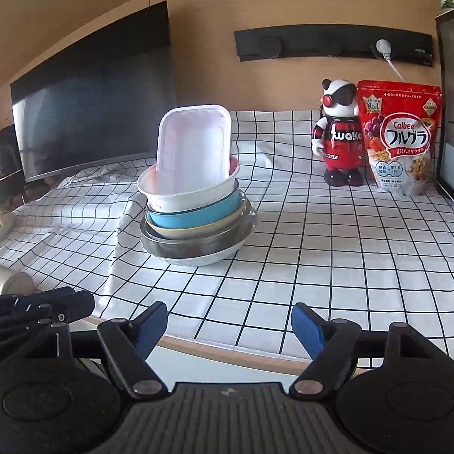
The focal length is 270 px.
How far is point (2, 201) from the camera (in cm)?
80.5
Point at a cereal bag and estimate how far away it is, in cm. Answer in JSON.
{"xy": [398, 114], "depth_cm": 45.6}
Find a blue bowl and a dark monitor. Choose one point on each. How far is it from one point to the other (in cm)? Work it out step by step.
Blue bowl: pixel (205, 215), depth ≈ 34.8 cm
Dark monitor: pixel (93, 104), depth ≈ 63.5 cm
Difference in the image plane ≈ 50.2 cm
Depth difference = 63.5 − 34.8 = 28.7 cm
Distance = √(difference in the image plane² + depth difference²) = √(50.2² + 28.7²) = 57.8 cm
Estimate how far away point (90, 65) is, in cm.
57.9
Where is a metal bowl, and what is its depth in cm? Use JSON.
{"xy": [158, 247], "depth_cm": 35.9}
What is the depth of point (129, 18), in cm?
49.6
